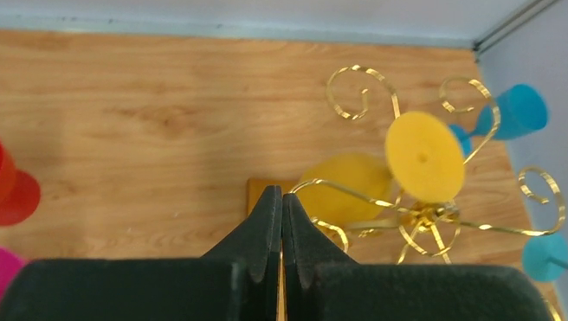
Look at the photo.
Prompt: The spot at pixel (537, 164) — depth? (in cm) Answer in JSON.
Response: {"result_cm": 79.5}

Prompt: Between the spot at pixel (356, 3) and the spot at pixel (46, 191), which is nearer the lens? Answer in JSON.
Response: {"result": "spot at pixel (46, 191)"}

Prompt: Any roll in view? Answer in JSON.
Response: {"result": false}

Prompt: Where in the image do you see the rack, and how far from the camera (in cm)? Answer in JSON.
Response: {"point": [546, 198], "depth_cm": 78.5}

